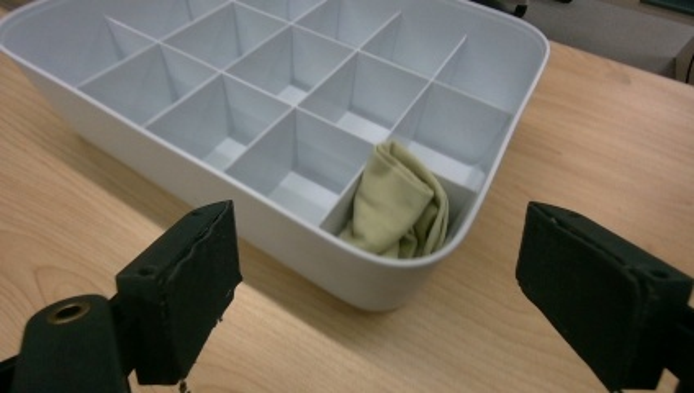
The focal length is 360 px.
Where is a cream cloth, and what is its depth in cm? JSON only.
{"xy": [398, 223], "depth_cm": 18.8}
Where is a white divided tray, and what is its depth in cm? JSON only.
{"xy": [241, 95], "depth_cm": 24.7}
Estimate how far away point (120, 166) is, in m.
0.26
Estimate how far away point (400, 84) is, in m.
0.27
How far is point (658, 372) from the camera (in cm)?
6.2
